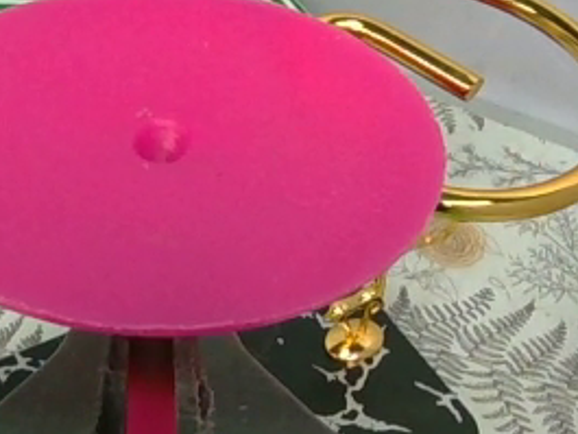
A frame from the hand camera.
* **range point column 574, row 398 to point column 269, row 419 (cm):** 37.6
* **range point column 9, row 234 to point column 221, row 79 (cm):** 4.1
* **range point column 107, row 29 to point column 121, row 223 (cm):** 4.0
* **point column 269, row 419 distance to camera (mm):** 86
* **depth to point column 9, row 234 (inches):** 3.8
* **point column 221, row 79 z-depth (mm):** 122
